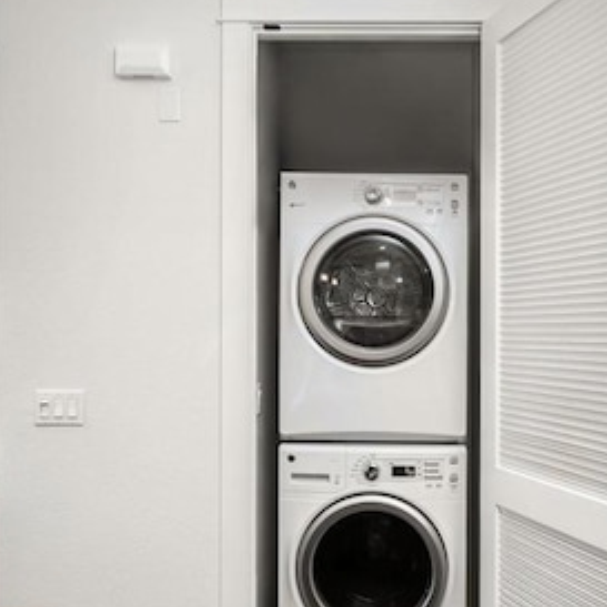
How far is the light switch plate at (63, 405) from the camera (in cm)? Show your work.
Opposite edges: (35, 407), (85, 407)
True span ≈ 15.8 cm
Span in pixels = 85 − 35 = 50 px
Focal length ≈ 850 px
Depth = focal length × true span ÷ span in pixels = 850 × 15.8 ÷ 50 = 268.6 cm
